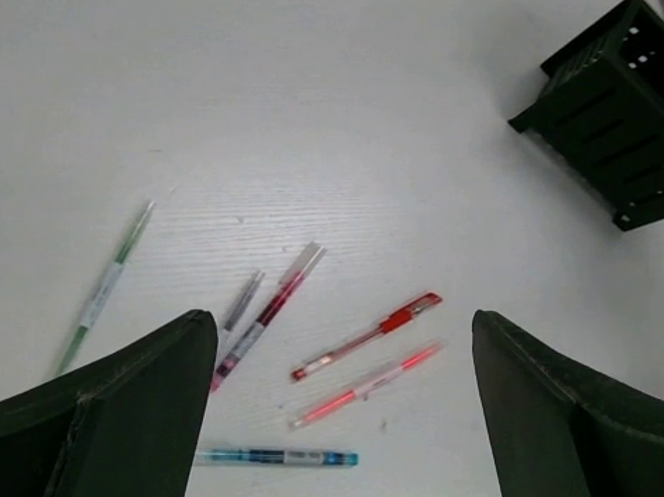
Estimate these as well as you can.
Query: Setting something down next to the blue pen near x=280, y=457 but not between the green pen near x=94, y=308 and the blue pen near x=280, y=457, which side of the blue pen near x=280, y=457 should it go, left or right?
Result: right
Query: With y growing downward, would a filter keeping objects whose y is greater than the y of the green pen near x=94, y=308 keep the blue pen near x=280, y=457?
Result: yes
Query: For an observer opposite the camera and looking at it, does the blue pen near x=280, y=457 appear to the left of the green pen near x=94, y=308?
Result: yes
